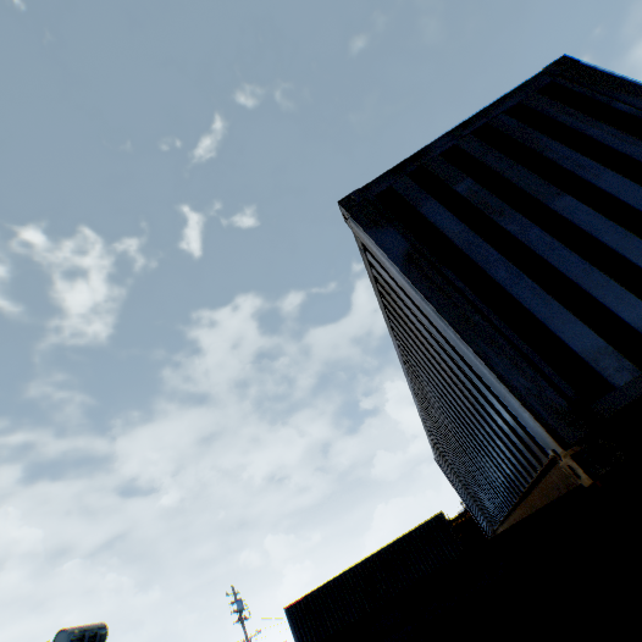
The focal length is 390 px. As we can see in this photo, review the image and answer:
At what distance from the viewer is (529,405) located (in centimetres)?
242

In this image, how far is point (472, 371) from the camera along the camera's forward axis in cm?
324

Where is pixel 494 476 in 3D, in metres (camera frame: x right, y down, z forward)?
(2.28, 2.06, 5.14)

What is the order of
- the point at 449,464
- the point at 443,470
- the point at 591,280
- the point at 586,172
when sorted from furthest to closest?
1. the point at 443,470
2. the point at 449,464
3. the point at 586,172
4. the point at 591,280

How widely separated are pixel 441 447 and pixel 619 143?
7.70 metres

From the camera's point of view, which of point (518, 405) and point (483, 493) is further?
point (483, 493)

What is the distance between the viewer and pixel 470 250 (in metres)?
3.14

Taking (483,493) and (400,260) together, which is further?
(483,493)

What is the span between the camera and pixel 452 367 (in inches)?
152

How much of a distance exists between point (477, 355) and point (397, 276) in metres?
1.06

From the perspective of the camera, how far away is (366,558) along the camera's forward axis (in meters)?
25.2

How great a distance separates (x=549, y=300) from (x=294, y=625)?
96.9ft

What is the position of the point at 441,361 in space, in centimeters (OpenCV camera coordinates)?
(124, 43, 406)

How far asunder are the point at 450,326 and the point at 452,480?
447 inches

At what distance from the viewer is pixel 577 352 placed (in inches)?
98.6

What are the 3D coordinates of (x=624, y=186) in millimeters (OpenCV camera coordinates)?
(2260, -1002, 2999)

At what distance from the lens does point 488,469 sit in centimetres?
521

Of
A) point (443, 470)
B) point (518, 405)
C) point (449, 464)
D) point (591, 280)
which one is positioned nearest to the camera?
point (518, 405)

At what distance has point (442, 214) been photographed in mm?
3414

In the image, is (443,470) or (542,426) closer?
(542,426)

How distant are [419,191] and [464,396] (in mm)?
2086

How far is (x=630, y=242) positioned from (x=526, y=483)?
7.63 ft

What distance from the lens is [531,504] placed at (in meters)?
4.04
